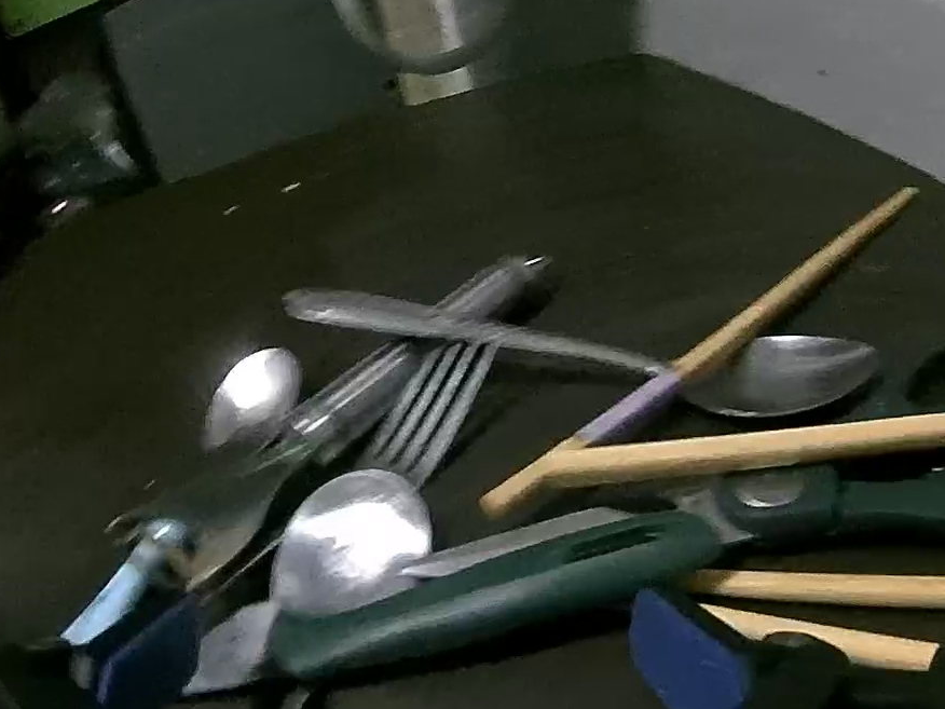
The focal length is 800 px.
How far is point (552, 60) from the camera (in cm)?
72.2
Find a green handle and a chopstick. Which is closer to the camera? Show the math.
Green handle: at (578, 572), depth ≈ 16.2 cm
Chopstick: at (711, 353), depth ≈ 21.8 cm
Compare the depths: 16.2 < 21.8
Closer to the camera: green handle
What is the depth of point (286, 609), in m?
0.176
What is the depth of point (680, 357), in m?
0.235
